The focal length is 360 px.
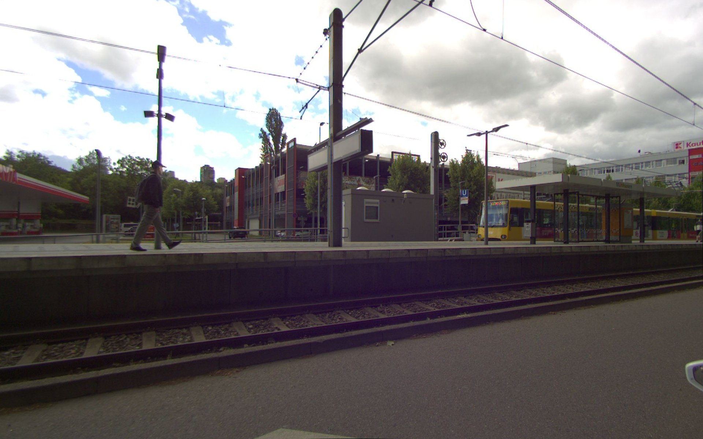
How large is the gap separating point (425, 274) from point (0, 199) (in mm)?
56678

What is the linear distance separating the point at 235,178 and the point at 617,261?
59.6 meters

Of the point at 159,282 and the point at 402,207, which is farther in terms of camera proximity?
the point at 402,207

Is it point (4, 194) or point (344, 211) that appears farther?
point (4, 194)

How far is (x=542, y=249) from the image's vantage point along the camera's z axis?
1182cm

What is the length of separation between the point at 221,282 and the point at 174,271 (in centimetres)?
91

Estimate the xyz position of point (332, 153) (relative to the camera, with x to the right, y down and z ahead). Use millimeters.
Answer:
(-607, -1841, 10102)

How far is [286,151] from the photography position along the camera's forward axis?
147 feet

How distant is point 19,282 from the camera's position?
5.86 meters

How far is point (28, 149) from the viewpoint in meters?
67.6

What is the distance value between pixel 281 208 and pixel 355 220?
29.6 meters

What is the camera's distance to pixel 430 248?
9370 millimetres

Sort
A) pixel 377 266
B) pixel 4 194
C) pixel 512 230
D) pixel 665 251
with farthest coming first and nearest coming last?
pixel 4 194
pixel 512 230
pixel 665 251
pixel 377 266

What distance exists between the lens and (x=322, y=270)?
852 centimetres

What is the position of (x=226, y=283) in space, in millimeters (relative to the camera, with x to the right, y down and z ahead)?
(-2624, 1221, 7434)

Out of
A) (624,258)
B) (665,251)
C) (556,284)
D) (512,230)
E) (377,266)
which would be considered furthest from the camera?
(512,230)

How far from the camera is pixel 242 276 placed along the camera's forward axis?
25.0 feet

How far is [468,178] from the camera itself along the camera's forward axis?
4426 cm

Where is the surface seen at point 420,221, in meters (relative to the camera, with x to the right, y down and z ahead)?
(3.63, -0.04, 19.80)

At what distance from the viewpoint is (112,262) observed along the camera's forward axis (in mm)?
5871

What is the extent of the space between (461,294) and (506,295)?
1.13 metres

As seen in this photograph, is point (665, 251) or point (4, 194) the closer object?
point (665, 251)

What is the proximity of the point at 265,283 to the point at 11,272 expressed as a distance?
405 centimetres
